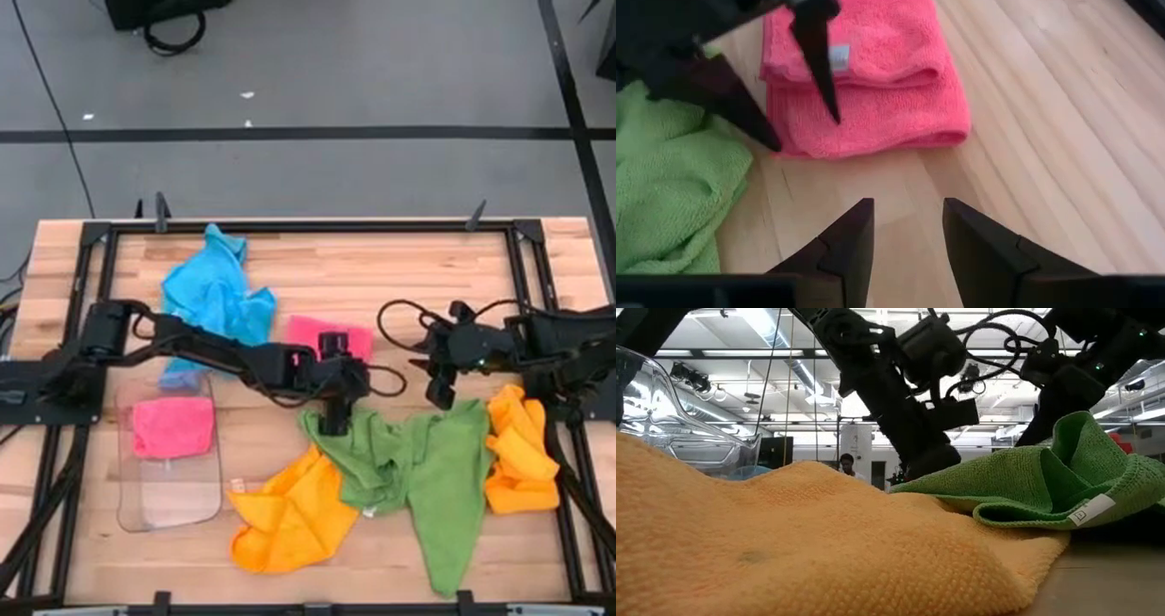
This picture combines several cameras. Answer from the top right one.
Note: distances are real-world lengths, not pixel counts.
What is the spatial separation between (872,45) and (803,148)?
0.345ft

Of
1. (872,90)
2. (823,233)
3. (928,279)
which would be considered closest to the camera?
(823,233)

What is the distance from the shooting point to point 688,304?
3.5 cm

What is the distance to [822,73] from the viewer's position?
18.1cm

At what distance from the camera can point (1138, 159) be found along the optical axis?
0.24 m

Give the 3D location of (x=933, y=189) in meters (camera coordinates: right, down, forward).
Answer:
(0.030, 0.025, 0.217)

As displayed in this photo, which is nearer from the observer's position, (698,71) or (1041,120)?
(698,71)

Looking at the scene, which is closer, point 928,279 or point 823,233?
point 823,233

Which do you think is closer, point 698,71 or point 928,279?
point 698,71

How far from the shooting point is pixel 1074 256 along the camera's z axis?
0.20 m

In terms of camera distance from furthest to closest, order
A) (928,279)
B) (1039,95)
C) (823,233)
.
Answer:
(1039,95) > (928,279) > (823,233)

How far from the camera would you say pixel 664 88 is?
0.509 feet

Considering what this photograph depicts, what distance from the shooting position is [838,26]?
0.26 metres

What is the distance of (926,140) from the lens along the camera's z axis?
0.724 feet

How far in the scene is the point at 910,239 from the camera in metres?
0.20

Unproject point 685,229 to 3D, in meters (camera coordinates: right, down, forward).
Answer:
(-0.112, 0.041, 0.164)

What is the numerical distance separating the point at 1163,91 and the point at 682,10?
0.36 m

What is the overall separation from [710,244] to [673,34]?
11.8cm

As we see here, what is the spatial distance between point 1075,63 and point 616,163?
0.36m

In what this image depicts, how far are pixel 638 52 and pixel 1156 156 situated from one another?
0.35m

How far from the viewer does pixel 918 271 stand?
0.19 metres

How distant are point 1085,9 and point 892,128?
255 mm

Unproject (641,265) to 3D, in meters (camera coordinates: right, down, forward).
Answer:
(-0.126, 0.057, 0.151)
